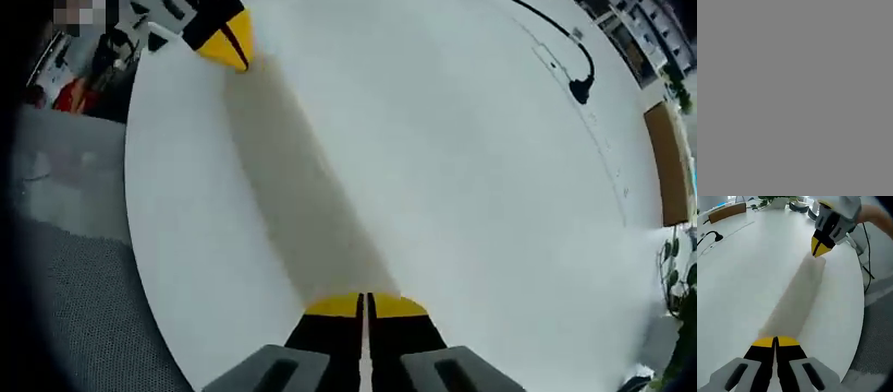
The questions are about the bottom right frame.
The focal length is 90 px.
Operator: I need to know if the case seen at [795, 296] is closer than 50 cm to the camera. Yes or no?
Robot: Yes.
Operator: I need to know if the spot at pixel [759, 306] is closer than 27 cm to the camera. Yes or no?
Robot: Yes.
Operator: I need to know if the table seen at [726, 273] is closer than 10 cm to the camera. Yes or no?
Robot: No.
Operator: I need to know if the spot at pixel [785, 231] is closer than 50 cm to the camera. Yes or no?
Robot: Yes.
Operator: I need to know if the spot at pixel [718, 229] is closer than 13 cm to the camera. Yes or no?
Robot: No.
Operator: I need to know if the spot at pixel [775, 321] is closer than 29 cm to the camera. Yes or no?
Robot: Yes.
